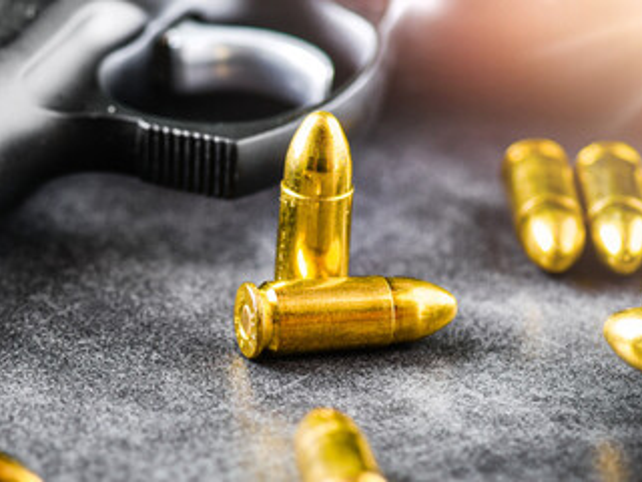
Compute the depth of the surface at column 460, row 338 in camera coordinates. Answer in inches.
Approximately 11.7 inches.
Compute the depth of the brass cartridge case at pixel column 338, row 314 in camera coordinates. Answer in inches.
Maybe 11.3 inches.
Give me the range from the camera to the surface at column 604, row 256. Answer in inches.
Its depth is about 12.2 inches.
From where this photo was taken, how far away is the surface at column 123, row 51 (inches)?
It's roughly 13.1 inches from the lens.
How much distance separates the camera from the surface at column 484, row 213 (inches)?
It's roughly 13.0 inches from the lens.
